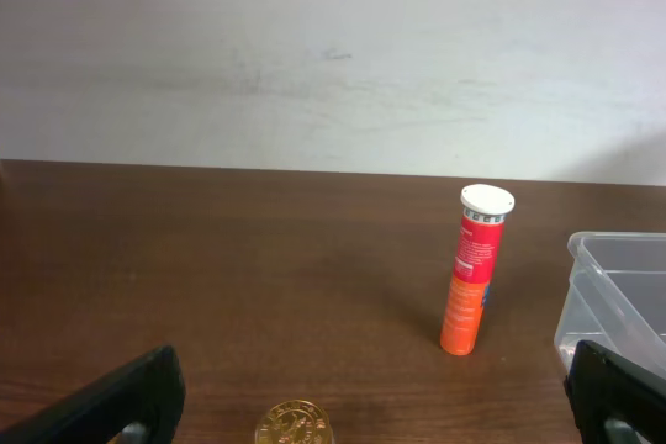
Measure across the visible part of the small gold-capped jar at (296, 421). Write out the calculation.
True span ≈ 4.5 cm
Edges: (259, 421), (328, 421)
Apparent span = 328 - 259 = 69 px
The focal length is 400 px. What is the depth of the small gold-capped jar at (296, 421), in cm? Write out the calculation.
Distance = focal length * true span / apparent span = 400 * 4.5 / 69 = 26.1 cm
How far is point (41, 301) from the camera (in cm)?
35.0
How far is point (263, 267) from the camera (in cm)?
40.8
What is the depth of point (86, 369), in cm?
29.1
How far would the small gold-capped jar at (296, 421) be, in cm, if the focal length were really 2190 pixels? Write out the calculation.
Distance = focal length * true span / apparent span = 2190 * 4.5 / 69 = 142.8 cm
